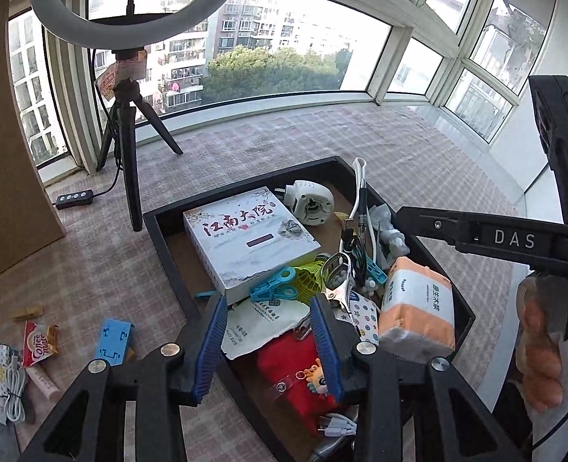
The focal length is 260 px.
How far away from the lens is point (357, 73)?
66.9 cm

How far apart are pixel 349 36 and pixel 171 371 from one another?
771 millimetres

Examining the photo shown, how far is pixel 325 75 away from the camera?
60.4 centimetres

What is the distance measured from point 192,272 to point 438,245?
16.05 inches

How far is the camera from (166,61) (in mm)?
337

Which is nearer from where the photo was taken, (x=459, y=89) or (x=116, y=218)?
(x=116, y=218)

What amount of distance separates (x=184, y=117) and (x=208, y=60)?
12.4cm

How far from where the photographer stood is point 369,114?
2.261ft

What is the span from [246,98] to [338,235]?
379 mm

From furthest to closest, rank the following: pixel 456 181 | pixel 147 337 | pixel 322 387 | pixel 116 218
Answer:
pixel 456 181
pixel 116 218
pixel 147 337
pixel 322 387

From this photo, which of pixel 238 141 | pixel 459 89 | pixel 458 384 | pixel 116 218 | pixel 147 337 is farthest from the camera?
pixel 459 89

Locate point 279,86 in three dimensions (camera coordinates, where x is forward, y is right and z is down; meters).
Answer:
(0.545, -0.007, -0.349)

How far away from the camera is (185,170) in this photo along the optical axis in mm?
366

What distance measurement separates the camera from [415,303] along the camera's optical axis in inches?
8.49

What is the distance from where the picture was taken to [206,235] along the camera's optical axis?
10.05 inches

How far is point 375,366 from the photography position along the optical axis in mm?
65

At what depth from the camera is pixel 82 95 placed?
22.8cm

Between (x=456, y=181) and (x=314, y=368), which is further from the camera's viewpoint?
(x=456, y=181)

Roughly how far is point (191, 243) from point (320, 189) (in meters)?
0.172

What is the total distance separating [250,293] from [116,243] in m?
0.183

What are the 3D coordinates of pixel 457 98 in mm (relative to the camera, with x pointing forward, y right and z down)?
(1057, 1006, -753)

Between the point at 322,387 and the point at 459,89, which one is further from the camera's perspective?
the point at 459,89

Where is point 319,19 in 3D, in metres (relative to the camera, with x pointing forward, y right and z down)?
(0.439, 0.091, -0.495)
